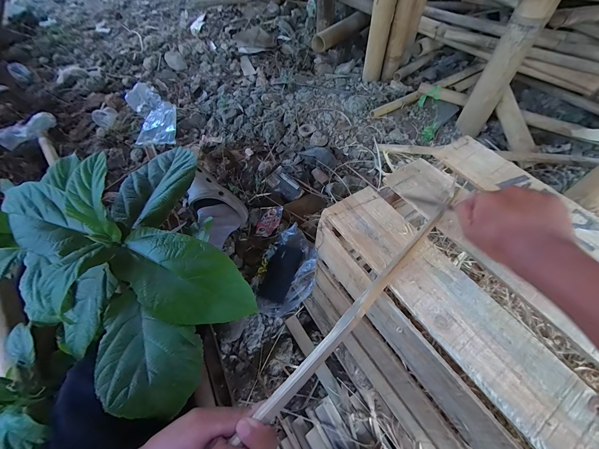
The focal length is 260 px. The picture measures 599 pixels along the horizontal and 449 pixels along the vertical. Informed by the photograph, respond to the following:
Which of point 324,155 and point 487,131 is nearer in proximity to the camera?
point 324,155

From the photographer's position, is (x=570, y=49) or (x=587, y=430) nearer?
(x=587, y=430)

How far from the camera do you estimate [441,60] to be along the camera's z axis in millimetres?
1292

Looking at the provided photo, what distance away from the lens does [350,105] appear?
111.1 centimetres

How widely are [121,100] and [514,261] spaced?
1411mm

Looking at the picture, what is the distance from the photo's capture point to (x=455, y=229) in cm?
36.4

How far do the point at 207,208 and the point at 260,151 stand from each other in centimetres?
37.0

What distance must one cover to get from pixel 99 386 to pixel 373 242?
0.416 m

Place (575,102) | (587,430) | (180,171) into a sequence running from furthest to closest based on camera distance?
(575,102) → (180,171) → (587,430)

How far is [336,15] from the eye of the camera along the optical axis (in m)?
1.437

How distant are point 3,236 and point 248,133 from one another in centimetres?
77.9

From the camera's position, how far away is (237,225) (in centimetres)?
80.1

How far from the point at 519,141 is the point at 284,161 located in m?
0.865

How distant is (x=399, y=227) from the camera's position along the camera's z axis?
376mm

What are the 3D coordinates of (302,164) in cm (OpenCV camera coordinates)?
(1.0, -22.6, 96.8)

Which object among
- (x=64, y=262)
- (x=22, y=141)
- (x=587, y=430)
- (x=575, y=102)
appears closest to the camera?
(x=587, y=430)

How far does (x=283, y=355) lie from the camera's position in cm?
63.5

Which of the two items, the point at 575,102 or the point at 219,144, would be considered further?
the point at 575,102

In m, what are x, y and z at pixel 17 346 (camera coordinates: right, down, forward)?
(-0.461, 0.200, 0.422)

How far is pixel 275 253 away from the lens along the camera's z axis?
29.75 inches

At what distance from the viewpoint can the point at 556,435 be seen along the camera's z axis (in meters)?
0.242

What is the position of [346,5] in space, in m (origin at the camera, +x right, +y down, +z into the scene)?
(0.257, -1.210, 1.422)

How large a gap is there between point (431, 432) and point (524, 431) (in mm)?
203
